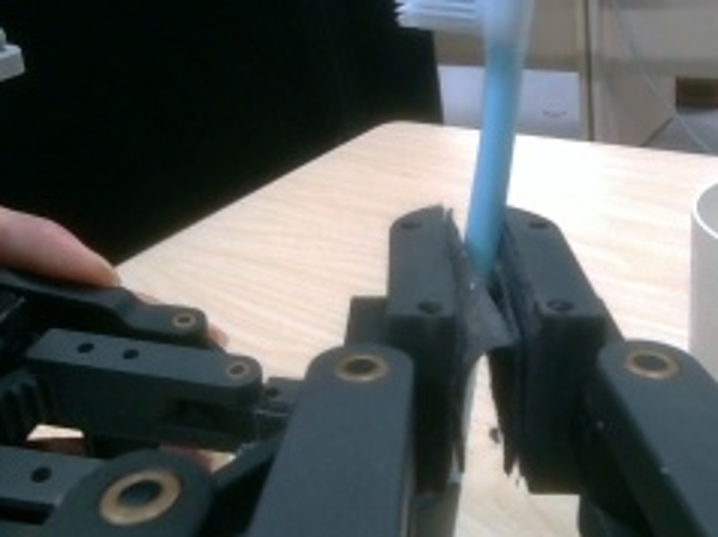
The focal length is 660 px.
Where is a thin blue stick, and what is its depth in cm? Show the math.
Location: (502, 88)
Endpoints: (480, 275), (506, 47)
Span in pixels = sqrt((506 - 480)^2 + (275 - 47)^2) = 229 px
True span: about 3.2 cm
Distance = focal length * true span / span in pixels = 660 * 3.2 / 229 = 9.2 cm
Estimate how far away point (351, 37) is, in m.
1.44
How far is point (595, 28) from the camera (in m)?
1.54
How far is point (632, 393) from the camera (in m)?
0.07
